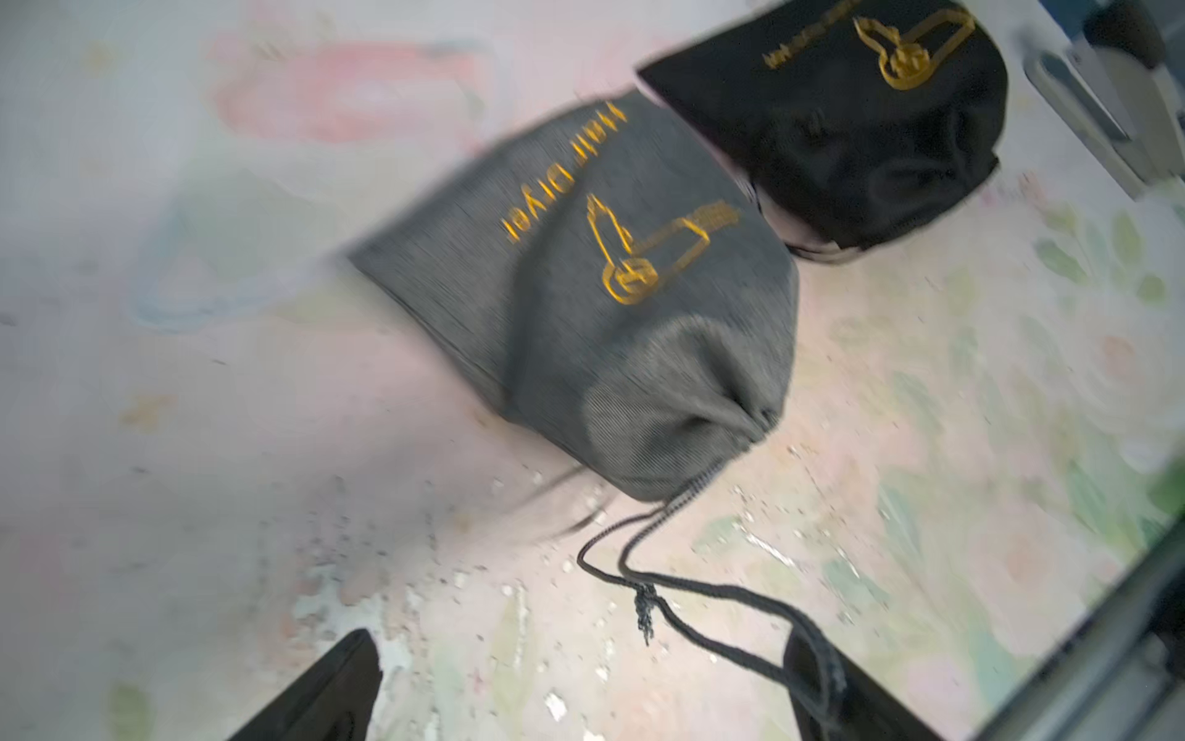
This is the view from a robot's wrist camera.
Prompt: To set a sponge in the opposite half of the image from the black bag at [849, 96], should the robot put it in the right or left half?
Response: left

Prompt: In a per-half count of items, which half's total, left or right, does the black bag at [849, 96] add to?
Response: right

